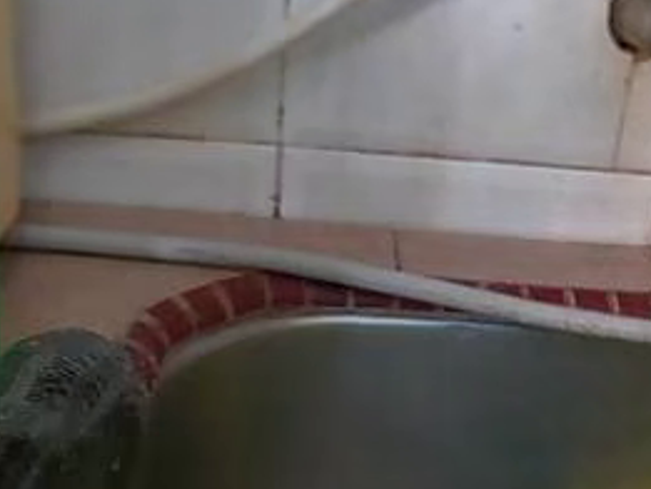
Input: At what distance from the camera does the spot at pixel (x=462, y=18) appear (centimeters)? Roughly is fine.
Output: 46 centimeters
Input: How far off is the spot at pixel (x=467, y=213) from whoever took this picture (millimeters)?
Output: 492 millimeters
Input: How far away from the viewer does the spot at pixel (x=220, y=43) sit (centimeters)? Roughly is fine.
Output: 47 centimeters
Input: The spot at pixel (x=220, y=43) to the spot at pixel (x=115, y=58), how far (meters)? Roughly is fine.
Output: 0.05 meters
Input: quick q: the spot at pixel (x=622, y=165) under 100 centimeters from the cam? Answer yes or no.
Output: yes
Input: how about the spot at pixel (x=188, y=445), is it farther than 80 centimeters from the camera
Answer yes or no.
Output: no
